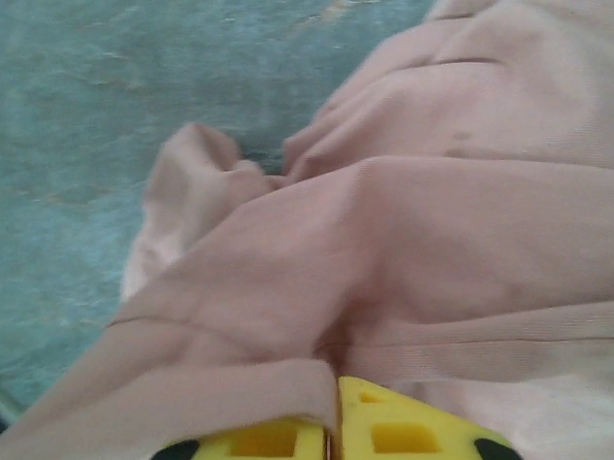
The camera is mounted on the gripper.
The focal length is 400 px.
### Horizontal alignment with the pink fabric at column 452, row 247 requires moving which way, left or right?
Relative to the end effector, the pink fabric at column 452, row 247 falls on the right.

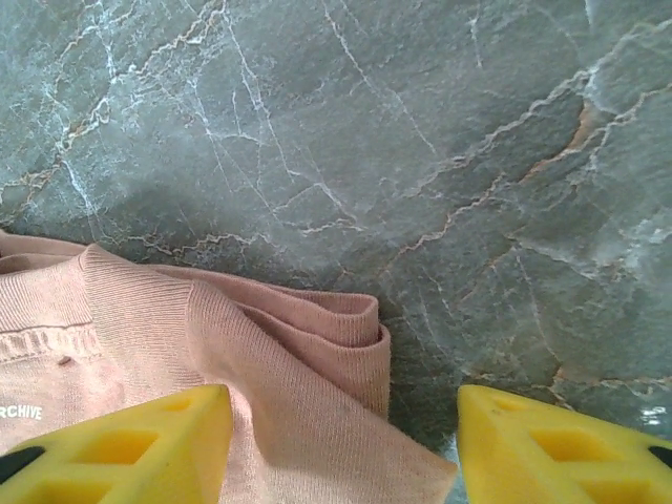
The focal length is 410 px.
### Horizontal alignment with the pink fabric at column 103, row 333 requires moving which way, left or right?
Relative to the end effector, the pink fabric at column 103, row 333 falls on the left.

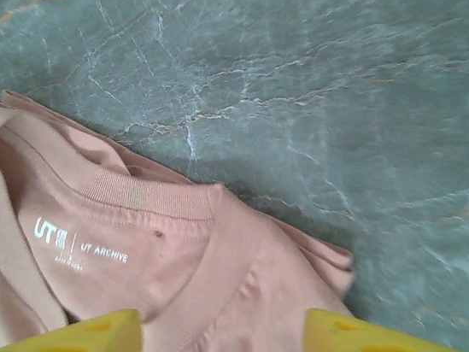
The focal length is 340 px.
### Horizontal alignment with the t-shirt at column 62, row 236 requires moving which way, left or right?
Relative to the end effector, the t-shirt at column 62, row 236 falls on the left.

